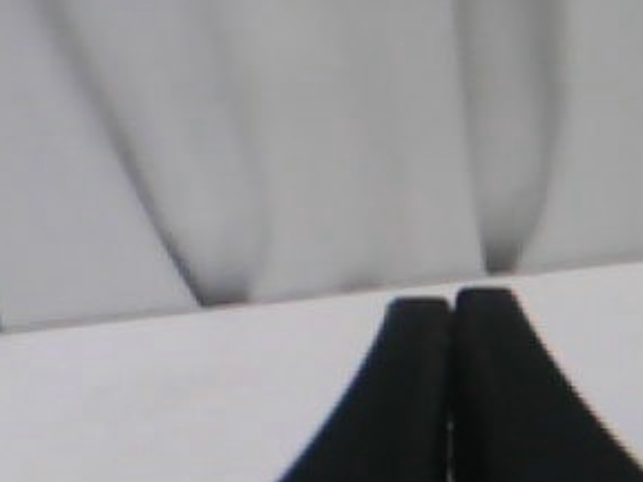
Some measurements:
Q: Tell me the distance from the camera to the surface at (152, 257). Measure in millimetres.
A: 604
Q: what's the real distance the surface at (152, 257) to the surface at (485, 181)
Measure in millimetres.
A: 181
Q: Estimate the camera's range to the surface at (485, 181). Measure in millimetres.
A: 591
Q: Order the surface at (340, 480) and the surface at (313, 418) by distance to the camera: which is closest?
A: surface at (340, 480)
